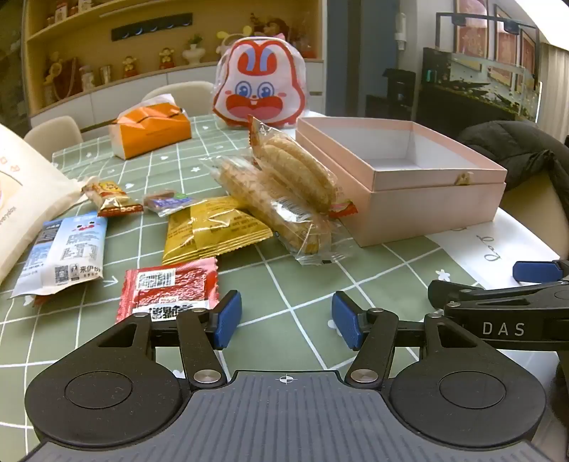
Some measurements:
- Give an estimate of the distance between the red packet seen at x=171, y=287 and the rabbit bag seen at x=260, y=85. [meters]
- It comes to 0.471 meters.
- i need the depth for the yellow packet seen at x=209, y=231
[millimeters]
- The camera is 195 millimeters from the yellow packet seen at x=209, y=231.
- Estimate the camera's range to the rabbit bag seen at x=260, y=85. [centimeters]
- 48.6 centimeters from the camera.
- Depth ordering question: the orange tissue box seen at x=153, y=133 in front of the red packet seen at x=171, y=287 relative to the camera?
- no
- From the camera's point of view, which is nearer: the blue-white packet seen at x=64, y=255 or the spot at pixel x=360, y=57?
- The blue-white packet seen at x=64, y=255 is closest.
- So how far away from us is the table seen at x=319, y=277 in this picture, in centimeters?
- About 18.7 centimeters.
